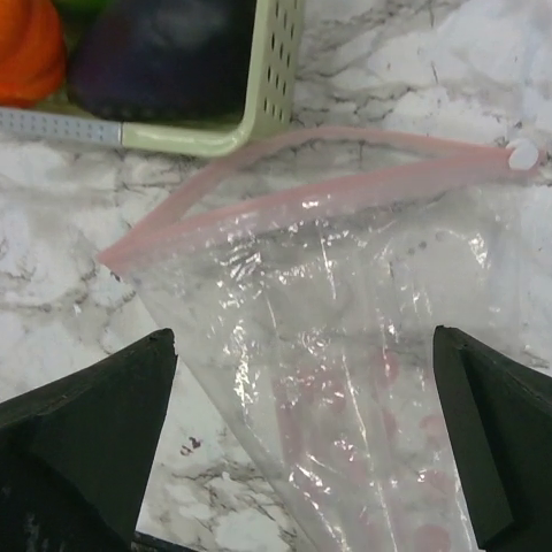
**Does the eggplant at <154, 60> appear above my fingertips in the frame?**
Yes.

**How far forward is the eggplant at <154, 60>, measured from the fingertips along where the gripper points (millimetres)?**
137 millimetres.

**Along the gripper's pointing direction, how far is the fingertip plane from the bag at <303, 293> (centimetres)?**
10.2 centimetres.

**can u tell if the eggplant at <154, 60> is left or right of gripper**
Left.

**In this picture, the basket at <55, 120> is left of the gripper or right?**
Left.

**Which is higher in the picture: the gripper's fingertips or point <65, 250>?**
Point <65, 250>.

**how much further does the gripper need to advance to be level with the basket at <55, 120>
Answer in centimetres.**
11.7 centimetres.

